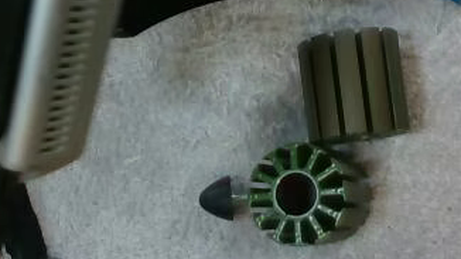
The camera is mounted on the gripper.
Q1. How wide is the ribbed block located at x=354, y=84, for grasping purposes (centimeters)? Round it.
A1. 4 cm

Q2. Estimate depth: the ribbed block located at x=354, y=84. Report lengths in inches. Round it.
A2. 13 in

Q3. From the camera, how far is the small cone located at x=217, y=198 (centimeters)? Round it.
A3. 37 cm

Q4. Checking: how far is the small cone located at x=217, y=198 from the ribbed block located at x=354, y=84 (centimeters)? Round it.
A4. 8 cm

